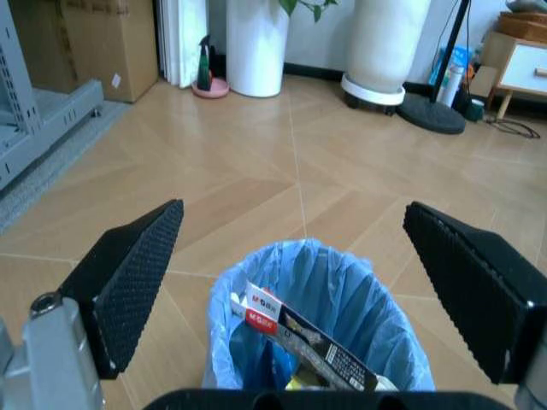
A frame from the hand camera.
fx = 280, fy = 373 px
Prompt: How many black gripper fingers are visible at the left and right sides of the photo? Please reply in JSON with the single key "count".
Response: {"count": 2}

Prompt: distance the spot at (294,66) and the spot seen at (298,335)
I need it in cm. Just the number.
Response: 197

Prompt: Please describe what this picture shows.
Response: Two black gripper fingers are positioned above a bin lined with a blue plastic bag containing discarded packaging, on a wood-patterned floor with white planters, a cardboard box and furniture in the background.

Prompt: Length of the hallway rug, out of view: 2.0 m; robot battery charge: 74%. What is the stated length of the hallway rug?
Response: 2.0 m

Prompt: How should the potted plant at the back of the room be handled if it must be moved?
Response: Hold it by its pot and keep it upright, taking care not to pull on the leaves.

Prompt: is the spot at (206,161) closer than 50 centimeters to the camera
Write 1 for yes and 0 for no.
Response: 0

